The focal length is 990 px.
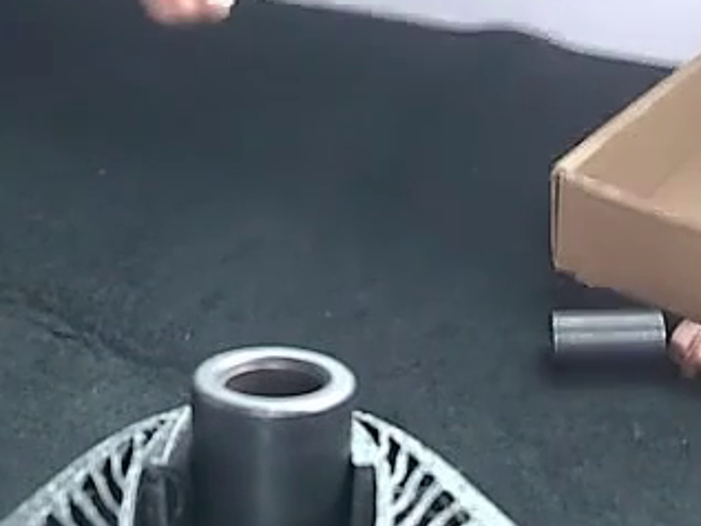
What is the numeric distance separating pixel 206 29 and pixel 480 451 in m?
0.379

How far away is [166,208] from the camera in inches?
16.69

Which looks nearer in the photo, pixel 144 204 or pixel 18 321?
pixel 18 321

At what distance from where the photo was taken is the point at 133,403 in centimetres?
32.2

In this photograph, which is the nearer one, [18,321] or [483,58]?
[18,321]

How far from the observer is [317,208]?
41.3cm

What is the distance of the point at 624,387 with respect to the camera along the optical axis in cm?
31.0

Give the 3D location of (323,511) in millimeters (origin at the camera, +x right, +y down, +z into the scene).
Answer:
(-3, 30, 118)

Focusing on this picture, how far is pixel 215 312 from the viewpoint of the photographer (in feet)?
1.181

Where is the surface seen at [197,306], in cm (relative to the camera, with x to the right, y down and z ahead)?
(-5.6, 1.6, 36.5)

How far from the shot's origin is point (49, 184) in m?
0.450

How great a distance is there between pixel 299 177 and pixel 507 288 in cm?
12.1

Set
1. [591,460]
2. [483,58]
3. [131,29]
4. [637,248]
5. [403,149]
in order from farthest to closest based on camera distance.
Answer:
[131,29], [483,58], [403,149], [637,248], [591,460]

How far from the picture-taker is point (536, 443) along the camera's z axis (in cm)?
29.4

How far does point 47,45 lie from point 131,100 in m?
0.110

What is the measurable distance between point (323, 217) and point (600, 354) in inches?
5.46

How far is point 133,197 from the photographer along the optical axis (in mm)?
434

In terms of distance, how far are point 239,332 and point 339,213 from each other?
82 millimetres

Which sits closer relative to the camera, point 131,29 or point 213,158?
point 213,158

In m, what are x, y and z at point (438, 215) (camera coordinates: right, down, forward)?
(0.035, -0.019, 0.401)

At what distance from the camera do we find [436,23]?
0.565 m

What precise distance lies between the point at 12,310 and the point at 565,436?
0.208 m

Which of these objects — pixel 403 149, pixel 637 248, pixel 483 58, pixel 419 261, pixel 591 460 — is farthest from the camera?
pixel 483 58
